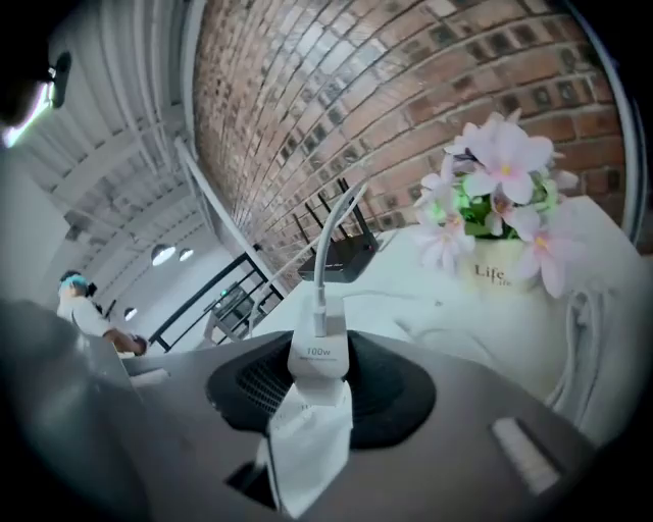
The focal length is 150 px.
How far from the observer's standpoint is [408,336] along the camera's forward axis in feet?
0.570

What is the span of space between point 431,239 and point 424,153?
0.925ft

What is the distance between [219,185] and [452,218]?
74.12 inches

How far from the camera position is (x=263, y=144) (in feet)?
1.913

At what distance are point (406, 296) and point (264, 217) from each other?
110.0 centimetres

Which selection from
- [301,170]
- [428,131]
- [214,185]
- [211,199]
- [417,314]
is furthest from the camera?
[214,185]

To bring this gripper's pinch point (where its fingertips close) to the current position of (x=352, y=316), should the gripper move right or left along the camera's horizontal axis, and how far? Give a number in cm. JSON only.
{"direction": "right", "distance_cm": 5.6}

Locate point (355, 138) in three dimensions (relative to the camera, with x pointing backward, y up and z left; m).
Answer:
(-0.353, 0.329, -0.081)

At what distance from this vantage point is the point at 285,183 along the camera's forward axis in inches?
26.55

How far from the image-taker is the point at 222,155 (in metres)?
0.896

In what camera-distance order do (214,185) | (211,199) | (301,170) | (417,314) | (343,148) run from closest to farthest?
(417,314), (343,148), (301,170), (211,199), (214,185)

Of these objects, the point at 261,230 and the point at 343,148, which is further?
the point at 261,230

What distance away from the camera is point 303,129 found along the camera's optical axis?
0.426m

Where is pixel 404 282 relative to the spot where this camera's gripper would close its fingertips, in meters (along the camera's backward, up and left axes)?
(-0.154, 0.007, -0.151)

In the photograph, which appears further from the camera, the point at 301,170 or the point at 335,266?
the point at 301,170

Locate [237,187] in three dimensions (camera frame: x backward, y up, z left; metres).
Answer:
(-1.076, 0.575, 0.720)

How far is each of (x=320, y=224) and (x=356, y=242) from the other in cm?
19.8

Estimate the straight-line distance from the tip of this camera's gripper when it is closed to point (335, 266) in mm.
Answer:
283

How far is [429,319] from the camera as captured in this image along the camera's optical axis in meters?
0.175

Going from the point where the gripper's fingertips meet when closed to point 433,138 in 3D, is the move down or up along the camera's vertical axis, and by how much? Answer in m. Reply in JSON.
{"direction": "up", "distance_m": 0.313}

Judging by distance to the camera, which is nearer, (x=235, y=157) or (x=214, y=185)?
(x=235, y=157)

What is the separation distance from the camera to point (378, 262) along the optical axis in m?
0.369

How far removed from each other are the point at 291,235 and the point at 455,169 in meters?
0.946

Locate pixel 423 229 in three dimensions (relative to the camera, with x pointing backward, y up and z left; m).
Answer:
(-0.146, 0.030, -0.105)

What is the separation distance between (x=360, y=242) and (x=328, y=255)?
0.380 feet

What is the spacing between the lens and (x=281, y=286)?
5.559 ft

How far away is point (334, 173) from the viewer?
0.479 m
